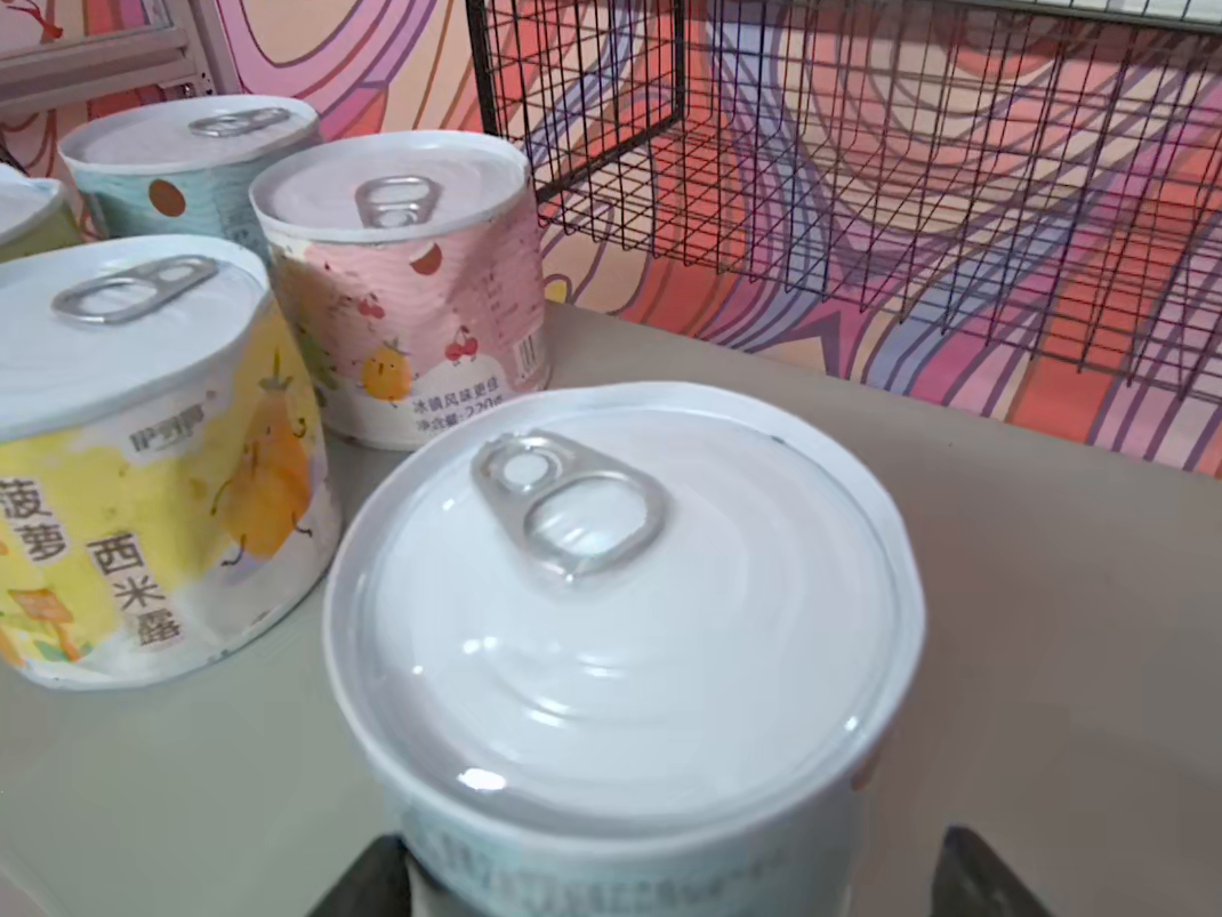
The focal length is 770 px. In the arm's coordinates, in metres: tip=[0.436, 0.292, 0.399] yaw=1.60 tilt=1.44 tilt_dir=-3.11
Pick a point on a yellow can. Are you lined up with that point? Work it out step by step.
Yellow can: at (82, 416)
Where the gripper would land if lowered straight down: (650, 873)
Offset right in the image ≈ -0.096 m
Offset up in the image ≈ 0.061 m
Image right, in the arm's axes = (cos(yaw), sin(yaw)) = (cos(1.60), sin(1.60)) = (-0.029, 1.000)
Image up, in the arm's axes = (-sin(yaw), cos(yaw)) = (-1.000, -0.029)
Move = offset right * image right + offset up * image up = -0.096 * (-0.029, 1.000) + 0.061 * (-1.000, -0.029) = (-0.058, -0.098) m
Target = tip + move = (0.436, 0.292) + (-0.058, -0.098) = (0.378, 0.194) m
Length of the move = sqrt((-0.058)^2 + (-0.098)^2) = 0.114 m
Lined up (within 0.02 m)? 0.114 >= 0.02, so no
